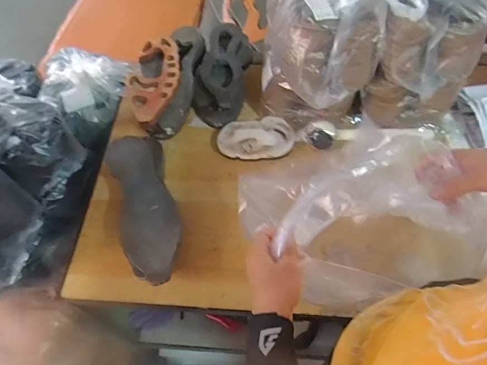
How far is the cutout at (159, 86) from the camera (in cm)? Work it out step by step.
Opposite edges: (172, 39), (137, 121)
Actual span ~ 18.6 cm
Apparent span = sqrt((172 - 137)**2 + (121 - 39)**2) = 89 px
Focal length ~ 370 px
Depth = focal length * actual span / apparent span = 370 * 18.6 / 89 = 77.3 cm
